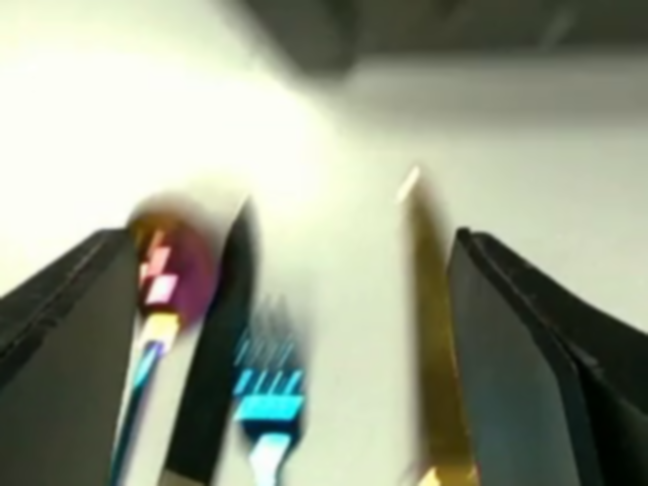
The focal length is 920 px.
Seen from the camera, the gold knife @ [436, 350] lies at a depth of 330 millimeters.
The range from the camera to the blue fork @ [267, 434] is 336 millimeters.
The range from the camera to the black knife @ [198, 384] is 341 millimeters.
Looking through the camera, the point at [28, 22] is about 364 millimeters away.
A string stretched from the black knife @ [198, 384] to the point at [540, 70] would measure 169 millimeters.
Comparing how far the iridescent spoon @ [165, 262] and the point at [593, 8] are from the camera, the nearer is the point at [593, 8].
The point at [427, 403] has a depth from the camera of 329 millimeters.
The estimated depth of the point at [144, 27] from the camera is 356 millimeters.
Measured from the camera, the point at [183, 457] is 340 millimeters away.
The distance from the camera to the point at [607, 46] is 308 millimeters.
